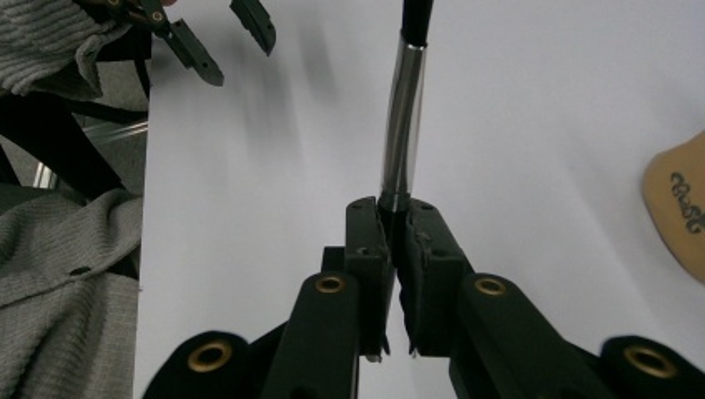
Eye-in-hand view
Input: Camera distance of the spot at pixel (369, 157)? Tell me briefly.
Output: Depth: 10.4 inches.
Input: What's the camera's distance to the spot at pixel (361, 127)? Tell me briefly.
Output: Depth: 11.0 inches.
Input: If I'm looking through this camera, how far away is the spot at pixel (140, 218)? Answer in a sentence.
Output: The depth is 14.2 inches.
Input: Taking depth into account, what's the distance between the spot at pixel (449, 170) and the spot at pixel (278, 52)? Tell me briefly.
Output: Close to 7.9 inches.
Input: Between the spot at pixel (566, 182) and the spot at pixel (278, 52), which is at greater depth? Answer in a sentence.
Output: The spot at pixel (278, 52) is farther.
Input: Where along the depth axis is the spot at pixel (537, 218), counting from the camera? Tell me briefly.
Output: Maybe 8.7 inches.
Input: For this image, determine the depth of the spot at pixel (449, 170). Tell me briefly.
Output: 9.8 inches or so.
